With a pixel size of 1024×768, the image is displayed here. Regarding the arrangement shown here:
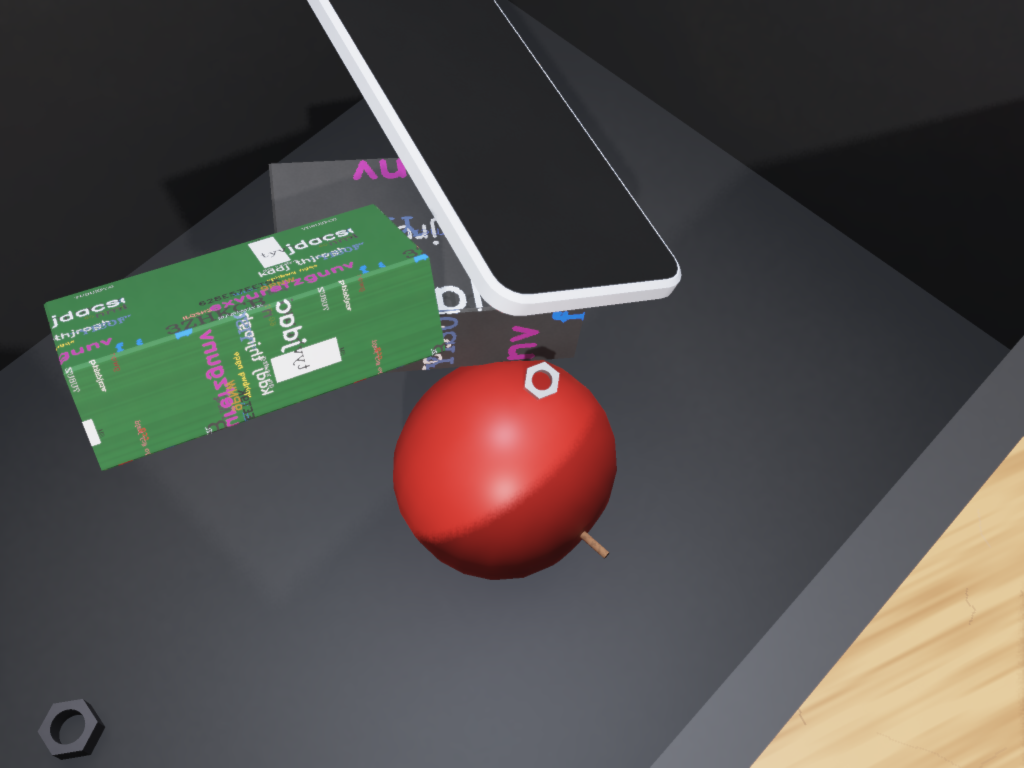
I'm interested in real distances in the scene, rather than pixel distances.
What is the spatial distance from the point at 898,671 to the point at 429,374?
194 mm

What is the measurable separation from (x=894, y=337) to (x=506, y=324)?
0.175 metres

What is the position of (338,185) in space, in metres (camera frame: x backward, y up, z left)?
(-0.360, 0.062, 0.054)

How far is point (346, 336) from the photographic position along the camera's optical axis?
0.290 m

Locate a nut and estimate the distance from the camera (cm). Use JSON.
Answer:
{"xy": [57, 721], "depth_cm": 36.6}

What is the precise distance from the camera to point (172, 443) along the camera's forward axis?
283 mm

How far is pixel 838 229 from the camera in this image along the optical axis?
1.518ft

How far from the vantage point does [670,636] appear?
385 millimetres

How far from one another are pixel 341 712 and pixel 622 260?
17.1 centimetres

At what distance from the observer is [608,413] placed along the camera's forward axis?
1.391 feet

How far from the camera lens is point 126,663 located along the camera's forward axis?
1.247 ft

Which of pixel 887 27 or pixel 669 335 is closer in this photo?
pixel 887 27

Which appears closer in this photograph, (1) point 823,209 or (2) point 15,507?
(2) point 15,507

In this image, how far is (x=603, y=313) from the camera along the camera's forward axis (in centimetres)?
44.4

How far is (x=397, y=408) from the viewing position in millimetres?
425

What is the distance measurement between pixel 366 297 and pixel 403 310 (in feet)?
0.036

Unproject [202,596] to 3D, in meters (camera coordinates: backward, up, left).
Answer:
(-0.391, -0.072, 0.105)

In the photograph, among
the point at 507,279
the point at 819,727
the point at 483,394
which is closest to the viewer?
the point at 507,279
